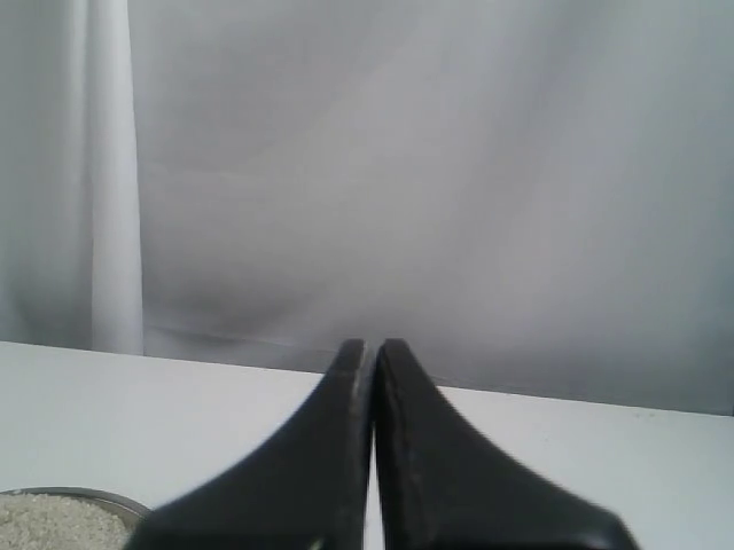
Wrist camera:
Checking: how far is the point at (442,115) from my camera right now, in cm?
68.3
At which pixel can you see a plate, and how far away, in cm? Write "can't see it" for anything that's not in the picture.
(82,494), 41.0 centimetres
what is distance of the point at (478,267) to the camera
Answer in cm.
73.2
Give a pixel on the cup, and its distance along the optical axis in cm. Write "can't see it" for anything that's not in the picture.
can't see it
